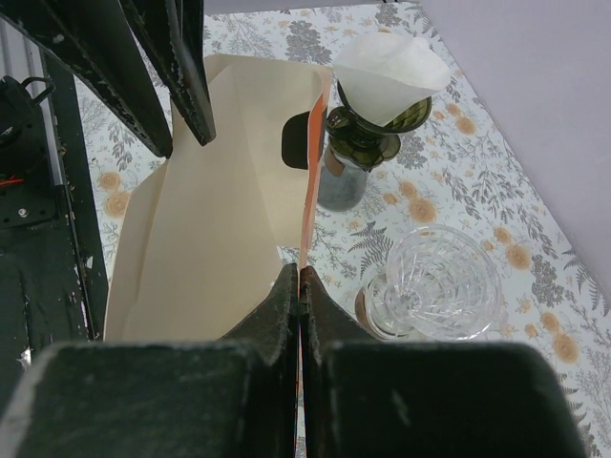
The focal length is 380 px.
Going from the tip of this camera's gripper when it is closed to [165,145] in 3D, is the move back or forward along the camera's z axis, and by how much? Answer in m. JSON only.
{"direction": "back", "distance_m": 0.021}

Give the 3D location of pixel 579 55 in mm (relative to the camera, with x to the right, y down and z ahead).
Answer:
(410, -260, 552)

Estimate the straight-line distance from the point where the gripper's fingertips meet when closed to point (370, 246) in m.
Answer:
0.420

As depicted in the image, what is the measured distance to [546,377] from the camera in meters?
0.032

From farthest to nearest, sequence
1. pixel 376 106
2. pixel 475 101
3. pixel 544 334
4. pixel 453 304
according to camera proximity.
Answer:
pixel 475 101 → pixel 544 334 → pixel 376 106 → pixel 453 304

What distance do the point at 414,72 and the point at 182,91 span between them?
0.322 metres

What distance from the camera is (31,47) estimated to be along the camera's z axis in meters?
0.583

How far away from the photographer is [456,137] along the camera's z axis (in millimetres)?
678

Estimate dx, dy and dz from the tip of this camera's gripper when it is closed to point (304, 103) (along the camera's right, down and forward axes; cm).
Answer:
(0.2, -7.4, 1.7)

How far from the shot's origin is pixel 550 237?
62.7cm

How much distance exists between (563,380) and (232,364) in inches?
25.78

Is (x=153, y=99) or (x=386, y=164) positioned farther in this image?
(x=386, y=164)

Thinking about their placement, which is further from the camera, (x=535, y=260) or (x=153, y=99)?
(x=535, y=260)

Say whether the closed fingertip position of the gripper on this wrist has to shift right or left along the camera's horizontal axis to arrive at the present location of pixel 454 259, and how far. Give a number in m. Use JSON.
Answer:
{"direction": "right", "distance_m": 0.140}

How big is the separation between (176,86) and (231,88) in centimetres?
6.2

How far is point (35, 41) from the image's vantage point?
9.0 centimetres

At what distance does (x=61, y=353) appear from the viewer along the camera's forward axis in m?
0.034

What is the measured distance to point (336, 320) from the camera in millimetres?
91

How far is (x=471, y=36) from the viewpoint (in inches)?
28.20

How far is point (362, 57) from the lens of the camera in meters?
0.365

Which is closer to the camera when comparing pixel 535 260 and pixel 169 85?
pixel 169 85

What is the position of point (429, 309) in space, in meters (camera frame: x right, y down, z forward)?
(0.112, 0.071, 0.335)

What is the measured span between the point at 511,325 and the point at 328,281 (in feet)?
0.921

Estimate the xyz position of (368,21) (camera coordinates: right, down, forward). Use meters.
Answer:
(0.134, -0.430, 0.764)

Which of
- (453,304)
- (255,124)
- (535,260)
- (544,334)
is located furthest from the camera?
(535,260)

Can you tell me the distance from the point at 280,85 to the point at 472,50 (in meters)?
0.711

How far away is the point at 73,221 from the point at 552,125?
2.446 feet
